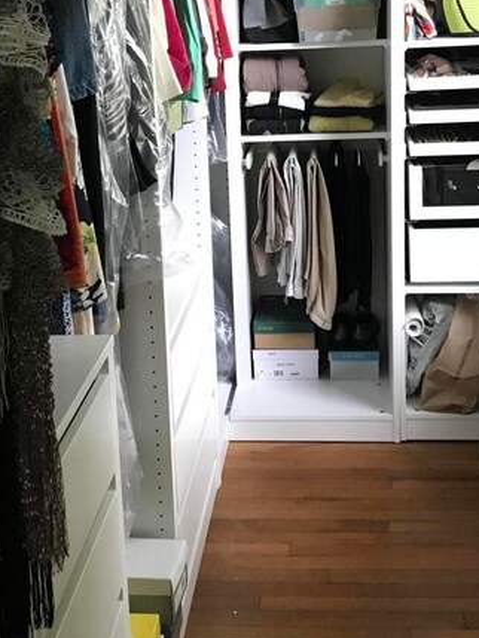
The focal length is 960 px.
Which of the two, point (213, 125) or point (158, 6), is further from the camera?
point (213, 125)

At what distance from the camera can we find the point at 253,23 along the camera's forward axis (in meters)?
3.09

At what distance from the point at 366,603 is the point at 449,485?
2.19ft

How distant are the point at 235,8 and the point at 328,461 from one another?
1.54 m

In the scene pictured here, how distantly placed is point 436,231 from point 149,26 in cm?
146

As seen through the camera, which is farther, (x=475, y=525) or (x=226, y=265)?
(x=226, y=265)

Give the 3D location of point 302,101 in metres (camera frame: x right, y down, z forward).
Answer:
(0.21, -0.73, 3.18)

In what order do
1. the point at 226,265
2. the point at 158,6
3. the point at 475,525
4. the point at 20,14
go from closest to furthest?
the point at 20,14 → the point at 158,6 → the point at 475,525 → the point at 226,265

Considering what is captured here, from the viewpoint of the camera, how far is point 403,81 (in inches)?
118

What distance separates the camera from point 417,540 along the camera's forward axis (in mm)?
2814

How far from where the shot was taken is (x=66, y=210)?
1.29 metres

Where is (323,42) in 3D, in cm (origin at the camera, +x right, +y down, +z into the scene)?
(28, -92, 310)

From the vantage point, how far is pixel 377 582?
2.63 metres

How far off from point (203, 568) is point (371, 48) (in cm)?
187

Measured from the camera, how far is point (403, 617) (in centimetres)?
249

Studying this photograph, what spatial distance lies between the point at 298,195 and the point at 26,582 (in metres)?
2.29

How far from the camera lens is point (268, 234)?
332 centimetres

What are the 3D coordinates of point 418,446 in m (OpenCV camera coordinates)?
(0.61, 0.43, 3.35)

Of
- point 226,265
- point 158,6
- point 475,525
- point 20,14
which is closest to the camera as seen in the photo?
point 20,14

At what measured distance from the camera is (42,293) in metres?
1.08

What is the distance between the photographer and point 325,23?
121 inches

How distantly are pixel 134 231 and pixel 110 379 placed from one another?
0.60 meters

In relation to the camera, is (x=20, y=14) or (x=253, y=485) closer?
(x=20, y=14)
